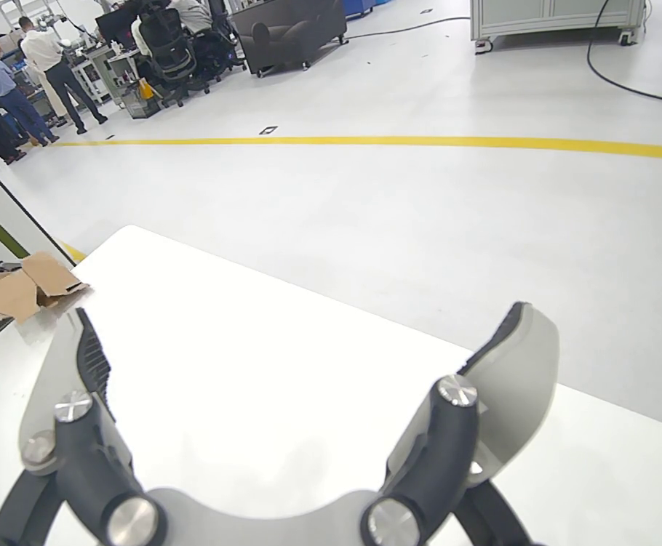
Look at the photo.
Question: Estimate depth: point (549, 102). Answer in inches. A rough figure will do.
Answer: 75 inches.

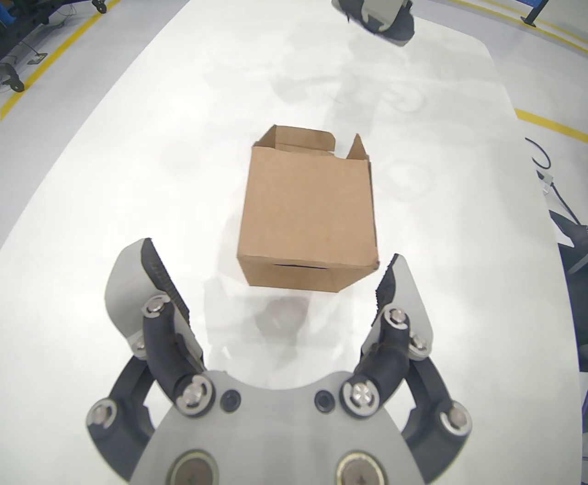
Question: Estimate depth: point (317, 60). Answer in inches. A rough figure will do.
Answer: 13 inches.

